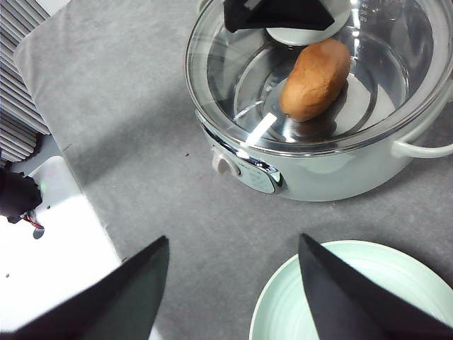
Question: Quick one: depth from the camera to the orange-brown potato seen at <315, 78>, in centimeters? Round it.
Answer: 32 centimeters

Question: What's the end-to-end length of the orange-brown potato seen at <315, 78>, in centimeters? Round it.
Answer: 9 centimeters

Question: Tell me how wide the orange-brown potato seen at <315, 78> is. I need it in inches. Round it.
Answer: 2 inches

